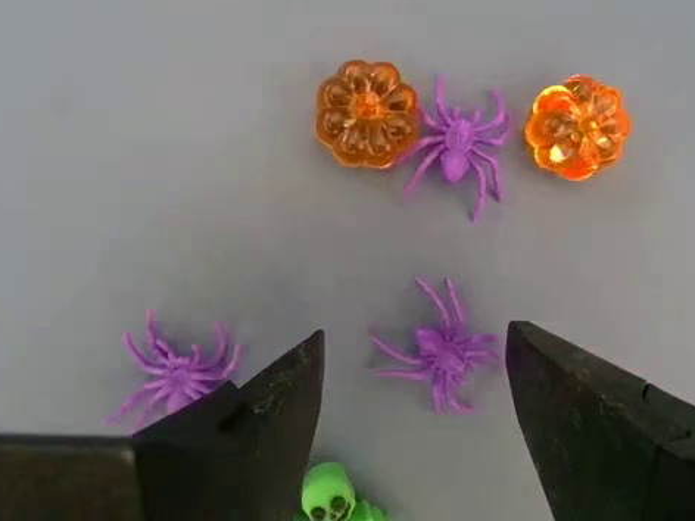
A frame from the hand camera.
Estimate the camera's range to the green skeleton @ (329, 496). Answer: 0.103 m
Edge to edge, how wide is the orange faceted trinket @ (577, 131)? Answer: 0.022 m
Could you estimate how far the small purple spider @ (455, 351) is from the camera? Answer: 0.115 m
